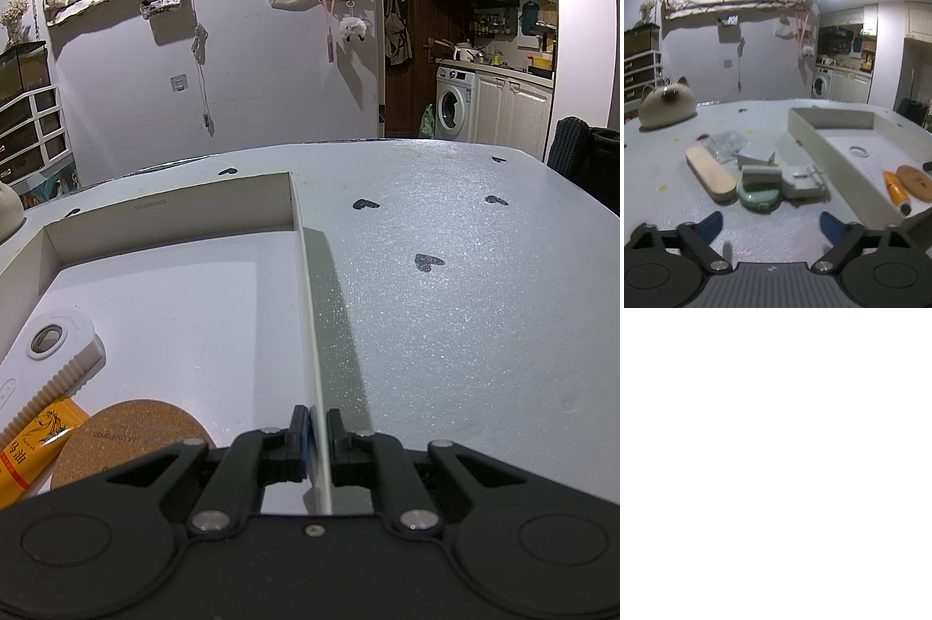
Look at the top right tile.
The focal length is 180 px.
From the viewpoint of this photo, the ceramic cat at pixel [666, 104] is 39cm away.
The segment joining the wooden oblong block at pixel [710, 176] and point [747, 223] has a length of 8cm.
From where the picture was taken, the green round case at pixel [759, 198] is about 20cm away.
Point [827, 173] and the grey block at pixel [761, 176] are 11cm apart.
The front-to-back separation from the grey block at pixel [761, 176] back to the small white box at pixel [757, 157] is 5cm.
The distance from the camera to the wooden oblong block at pixel [710, 176] is 22cm.
Looking through the camera, point [840, 39] is about 286cm away.
Along the camera's viewing axis, point [827, 173] is 26cm out.
